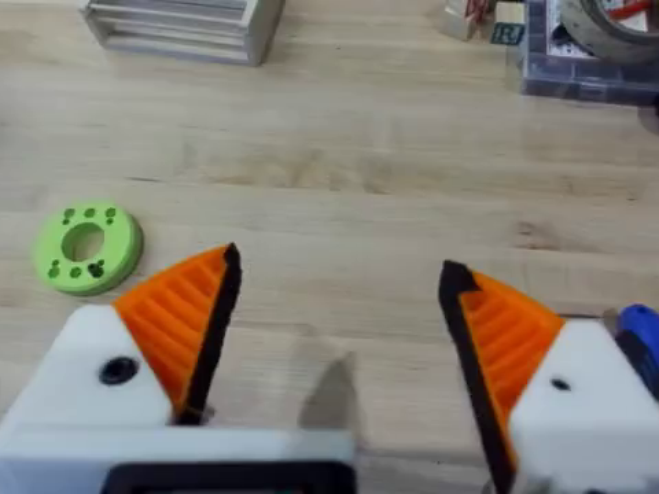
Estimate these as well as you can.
Q: Which object has the greater depth, the blue screwdriver near (644, 336) or the surface at (514, 172)?
[a] the blue screwdriver near (644, 336) [b] the surface at (514, 172)
A: b
Q: Work out how far the surface at (440, 345) is from the camera's viewpoint.
[a] 16 inches [b] 35 inches [c] 7 inches
A: a
Q: Where along the depth axis is the surface at (39, 255), counting from the camera?
[a] 17 inches [b] 12 inches [c] 8 inches [d] 5 inches
A: a
Q: Could you tell me how far apart the surface at (78, 295) and the blue screwdriver near (644, 336) really are?
[a] 9 inches [b] 18 inches
A: b
Q: From the camera, how far is the surface at (567, 107)?
[a] 12 inches [b] 7 inches [c] 19 inches
A: c
Q: From where this photo was taken, how far away is the surface at (78, 295)?
[a] 36 inches [b] 8 inches [c] 73 inches [d] 17 inches
A: d
Q: I want to know how far the surface at (275, 213) is from the camera.
[a] 30 inches [b] 11 inches [c] 18 inches
A: c
